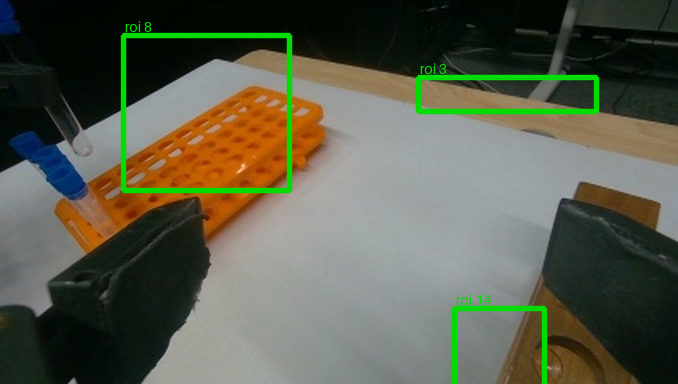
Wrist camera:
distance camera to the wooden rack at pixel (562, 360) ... 5 inches.
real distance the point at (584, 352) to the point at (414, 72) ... 67 inches.
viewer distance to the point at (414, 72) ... 66 inches.
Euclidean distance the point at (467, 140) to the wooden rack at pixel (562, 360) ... 10 inches.
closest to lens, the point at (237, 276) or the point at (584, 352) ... The point at (584, 352).
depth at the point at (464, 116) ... 17 inches.
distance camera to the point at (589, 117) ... 15 inches.
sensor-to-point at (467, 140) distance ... 14 inches.
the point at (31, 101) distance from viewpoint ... 9 inches.
